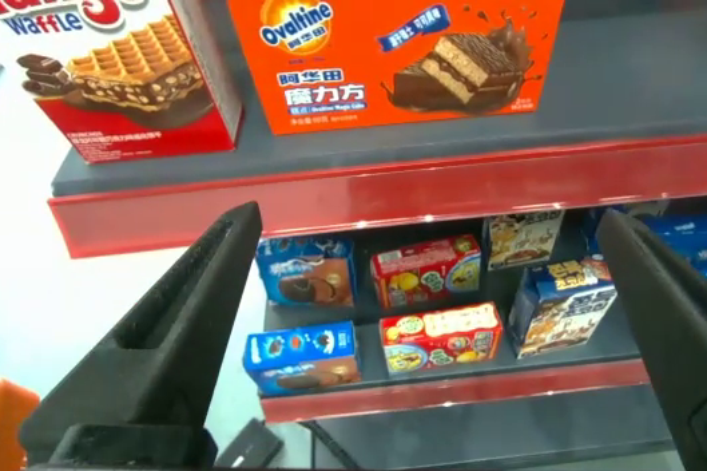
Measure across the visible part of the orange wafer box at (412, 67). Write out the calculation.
True size ≈ 18.7 cm
Opposite edges: (250, 67), (547, 67)
Apparent size = 547 - 250 = 297 px
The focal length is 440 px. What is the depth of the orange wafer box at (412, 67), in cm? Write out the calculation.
Distance = focal length · true size / apparent size = 440 · 18.7 / 297 = 27.7 cm
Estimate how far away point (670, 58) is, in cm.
34.9
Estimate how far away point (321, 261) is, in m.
0.65
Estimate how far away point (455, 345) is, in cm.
60.4
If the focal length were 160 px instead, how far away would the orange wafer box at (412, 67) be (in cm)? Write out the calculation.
Distance = focal length · true size / apparent size = 160 · 18.7 / 297 = 10.1 cm
